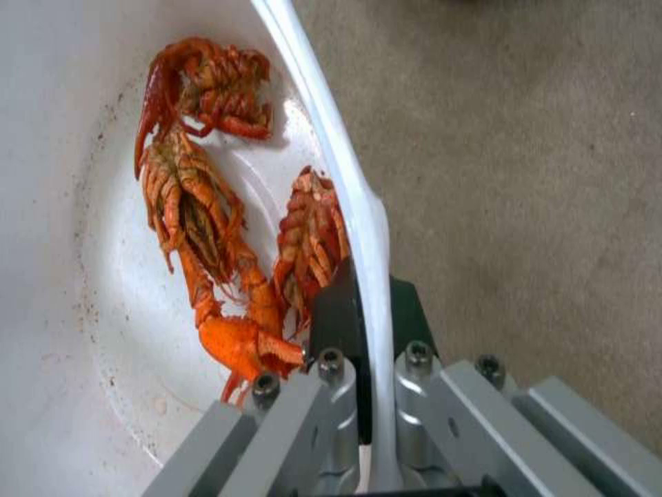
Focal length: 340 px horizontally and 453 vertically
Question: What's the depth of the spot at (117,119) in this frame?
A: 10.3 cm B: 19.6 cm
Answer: B

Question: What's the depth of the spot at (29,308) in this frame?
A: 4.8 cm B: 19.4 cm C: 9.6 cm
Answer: B

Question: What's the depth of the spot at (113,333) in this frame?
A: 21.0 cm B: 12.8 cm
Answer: A

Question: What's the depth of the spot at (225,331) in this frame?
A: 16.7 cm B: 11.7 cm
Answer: A

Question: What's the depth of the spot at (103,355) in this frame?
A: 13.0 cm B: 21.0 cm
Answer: B

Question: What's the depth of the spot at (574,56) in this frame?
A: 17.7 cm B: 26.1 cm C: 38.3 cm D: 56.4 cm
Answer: D

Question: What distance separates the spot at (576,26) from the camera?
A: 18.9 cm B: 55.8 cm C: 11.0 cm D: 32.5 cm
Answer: B

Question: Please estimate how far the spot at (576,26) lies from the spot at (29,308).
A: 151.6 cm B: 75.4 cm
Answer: B

